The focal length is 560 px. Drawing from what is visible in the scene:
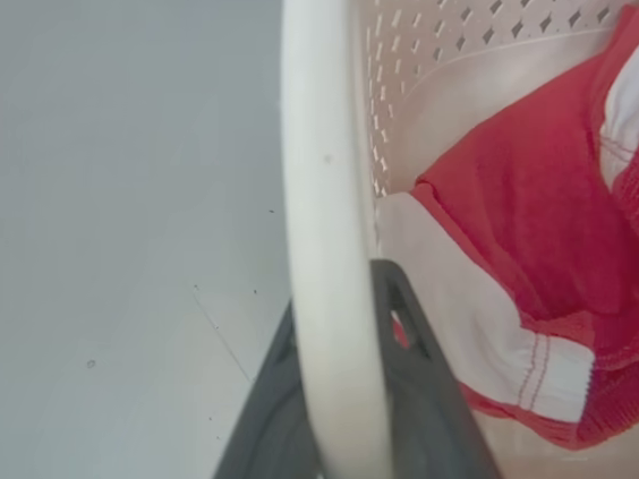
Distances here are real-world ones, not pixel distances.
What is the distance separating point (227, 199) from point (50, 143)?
9.2 cm

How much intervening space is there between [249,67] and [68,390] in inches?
6.84

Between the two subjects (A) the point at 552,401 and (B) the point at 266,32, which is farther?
(B) the point at 266,32

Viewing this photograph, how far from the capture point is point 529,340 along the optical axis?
0.506ft

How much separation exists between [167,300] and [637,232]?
199 mm

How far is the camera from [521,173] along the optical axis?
7.28 inches

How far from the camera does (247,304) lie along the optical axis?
25.9 centimetres

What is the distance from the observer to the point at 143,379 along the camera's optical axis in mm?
261

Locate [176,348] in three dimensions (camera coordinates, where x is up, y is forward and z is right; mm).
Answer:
(-50, 261, -66)

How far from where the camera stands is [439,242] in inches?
6.68

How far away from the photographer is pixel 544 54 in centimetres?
21.7

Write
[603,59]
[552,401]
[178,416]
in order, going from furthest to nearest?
1. [178,416]
2. [603,59]
3. [552,401]

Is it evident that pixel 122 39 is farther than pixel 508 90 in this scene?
Yes

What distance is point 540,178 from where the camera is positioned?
0.183m

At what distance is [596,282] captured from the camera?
0.577ft

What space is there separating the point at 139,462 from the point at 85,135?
156 millimetres

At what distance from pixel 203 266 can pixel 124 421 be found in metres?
0.079

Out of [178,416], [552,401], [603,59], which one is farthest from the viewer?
[178,416]

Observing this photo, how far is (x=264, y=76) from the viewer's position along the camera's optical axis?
269 millimetres

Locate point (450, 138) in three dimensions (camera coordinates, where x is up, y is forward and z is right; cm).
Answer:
(4.0, 21.8, 5.2)

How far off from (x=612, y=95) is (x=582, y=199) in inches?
1.36

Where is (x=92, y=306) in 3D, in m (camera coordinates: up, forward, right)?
(-0.031, 0.268, -0.106)
